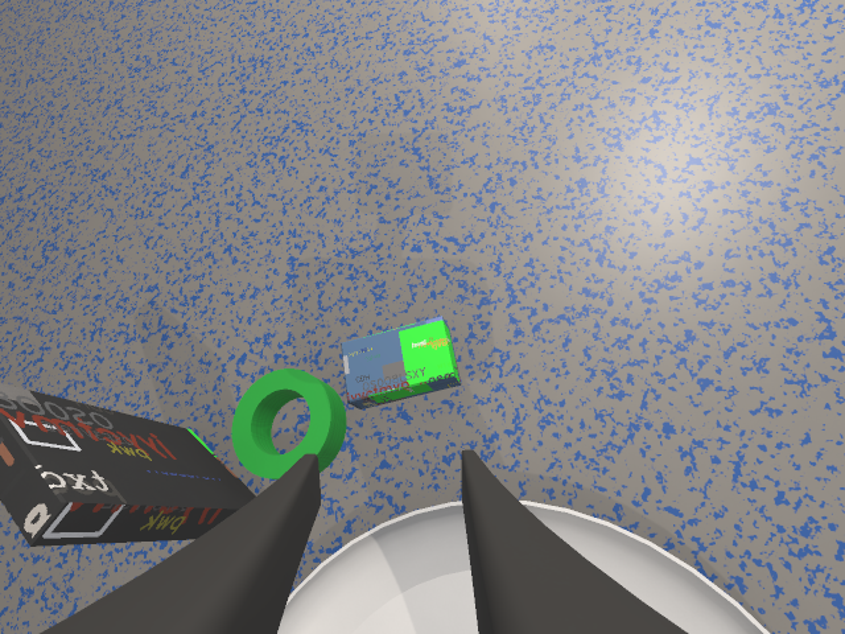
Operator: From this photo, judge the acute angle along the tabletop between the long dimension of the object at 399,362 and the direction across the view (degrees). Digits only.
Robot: 10
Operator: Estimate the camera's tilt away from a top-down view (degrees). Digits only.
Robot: 27
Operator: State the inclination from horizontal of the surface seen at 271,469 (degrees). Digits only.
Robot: 0
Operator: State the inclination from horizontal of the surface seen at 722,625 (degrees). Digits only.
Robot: 31
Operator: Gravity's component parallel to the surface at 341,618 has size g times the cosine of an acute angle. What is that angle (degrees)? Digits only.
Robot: 71
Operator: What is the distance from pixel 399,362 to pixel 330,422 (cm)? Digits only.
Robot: 4.3
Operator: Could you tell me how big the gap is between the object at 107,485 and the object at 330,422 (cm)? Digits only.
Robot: 1.2
